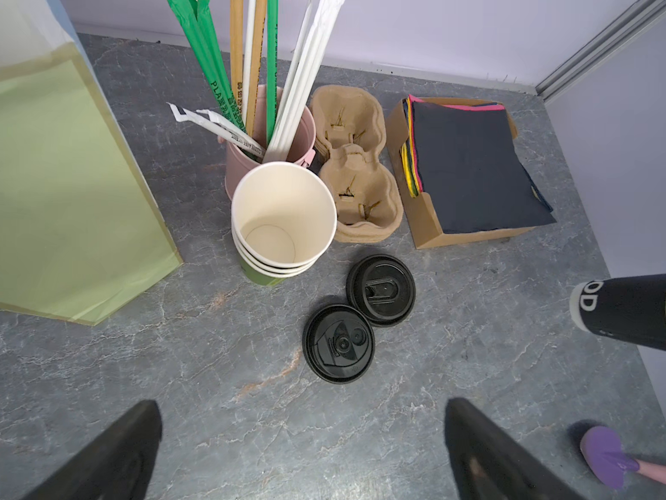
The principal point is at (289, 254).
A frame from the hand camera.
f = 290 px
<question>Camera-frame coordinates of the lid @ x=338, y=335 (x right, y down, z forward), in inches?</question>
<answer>[2.0, 3.6, 13.5]</answer>
